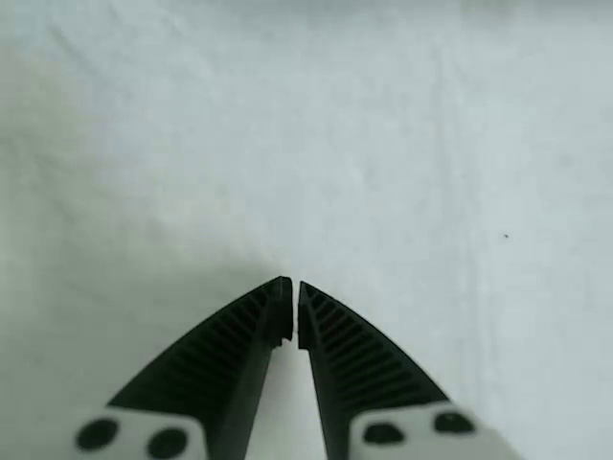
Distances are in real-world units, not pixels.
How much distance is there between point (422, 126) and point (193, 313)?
0.097 metres

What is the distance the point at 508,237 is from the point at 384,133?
0.174 ft

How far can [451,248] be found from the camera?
14.1 cm

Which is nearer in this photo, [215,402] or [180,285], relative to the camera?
[215,402]

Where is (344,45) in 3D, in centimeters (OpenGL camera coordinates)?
(0.9, 6.3, -14.7)

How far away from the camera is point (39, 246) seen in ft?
0.447

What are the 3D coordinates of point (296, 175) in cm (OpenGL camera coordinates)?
(-0.7, 1.8, -14.2)

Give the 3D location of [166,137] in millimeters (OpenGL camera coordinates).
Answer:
(-49, 30, -142)

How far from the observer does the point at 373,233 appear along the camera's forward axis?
5.55 inches

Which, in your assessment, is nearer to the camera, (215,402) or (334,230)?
(215,402)

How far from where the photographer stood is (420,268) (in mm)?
140

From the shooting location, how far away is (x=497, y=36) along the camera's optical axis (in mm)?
150

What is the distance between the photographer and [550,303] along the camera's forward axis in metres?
0.141

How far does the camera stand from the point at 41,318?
5.28 inches

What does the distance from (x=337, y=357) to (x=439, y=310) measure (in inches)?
2.19

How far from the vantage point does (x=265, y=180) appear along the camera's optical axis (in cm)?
14.2

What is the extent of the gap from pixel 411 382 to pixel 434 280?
0.188 feet

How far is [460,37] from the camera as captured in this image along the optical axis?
0.489ft

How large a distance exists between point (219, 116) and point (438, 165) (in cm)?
7.4

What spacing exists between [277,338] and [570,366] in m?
0.095
